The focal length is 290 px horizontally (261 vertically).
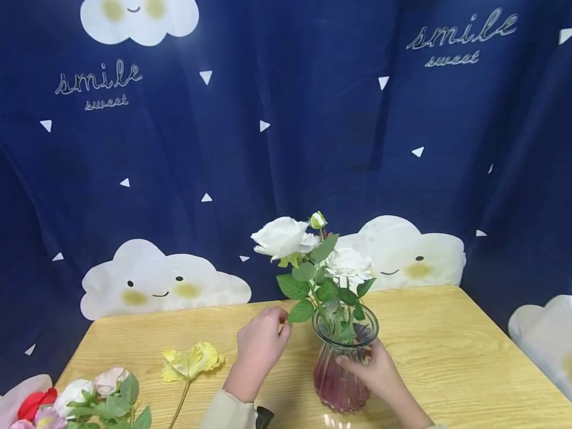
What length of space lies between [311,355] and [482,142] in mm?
585

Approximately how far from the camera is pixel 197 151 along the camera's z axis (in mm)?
543

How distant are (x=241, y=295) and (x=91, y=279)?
384 mm

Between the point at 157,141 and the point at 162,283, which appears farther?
the point at 162,283

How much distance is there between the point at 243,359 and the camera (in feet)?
1.239

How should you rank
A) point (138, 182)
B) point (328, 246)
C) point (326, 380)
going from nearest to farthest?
1. point (328, 246)
2. point (326, 380)
3. point (138, 182)

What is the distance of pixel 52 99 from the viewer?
443 millimetres

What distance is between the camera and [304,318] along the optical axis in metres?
0.453

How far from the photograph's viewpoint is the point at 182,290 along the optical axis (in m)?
0.727

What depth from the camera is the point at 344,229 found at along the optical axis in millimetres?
687

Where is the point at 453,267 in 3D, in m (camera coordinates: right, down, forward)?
(0.416, 0.147, 0.771)

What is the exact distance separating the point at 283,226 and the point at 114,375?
1.696 ft

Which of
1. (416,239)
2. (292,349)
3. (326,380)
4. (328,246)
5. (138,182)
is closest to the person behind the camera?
(328,246)

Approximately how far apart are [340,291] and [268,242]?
16.9 centimetres

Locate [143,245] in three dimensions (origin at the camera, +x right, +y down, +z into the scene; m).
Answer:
(-0.341, 0.084, 0.651)

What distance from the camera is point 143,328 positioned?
0.711 metres

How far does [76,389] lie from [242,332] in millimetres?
388

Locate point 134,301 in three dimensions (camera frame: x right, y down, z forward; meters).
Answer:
(-0.408, 0.262, 0.730)

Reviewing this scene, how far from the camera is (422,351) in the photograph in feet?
2.083

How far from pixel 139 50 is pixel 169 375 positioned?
70.5 cm

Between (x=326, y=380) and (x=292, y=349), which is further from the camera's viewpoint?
(x=292, y=349)

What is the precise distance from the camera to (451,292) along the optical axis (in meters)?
0.775
